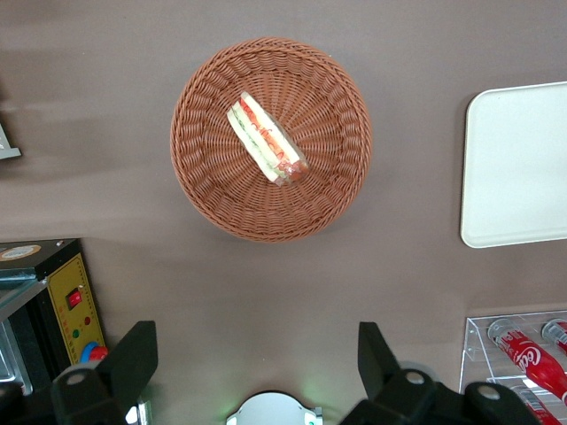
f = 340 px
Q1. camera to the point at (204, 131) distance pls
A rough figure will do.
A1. 53 centimetres

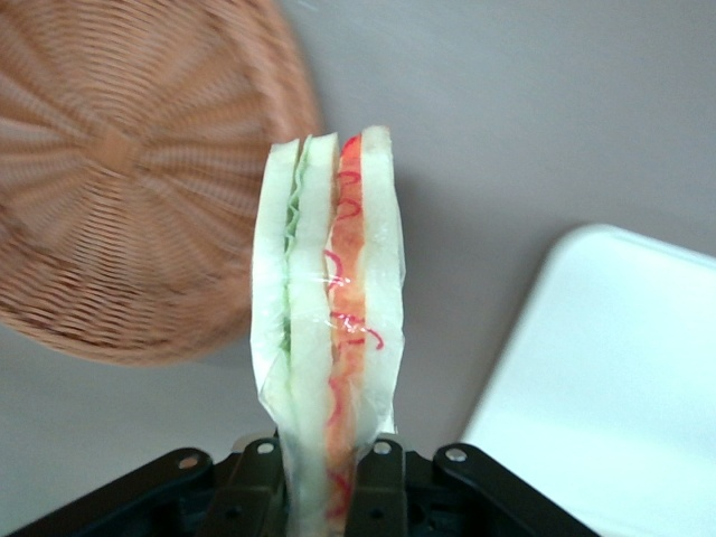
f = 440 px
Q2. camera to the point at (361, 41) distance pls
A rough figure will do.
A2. 28 centimetres

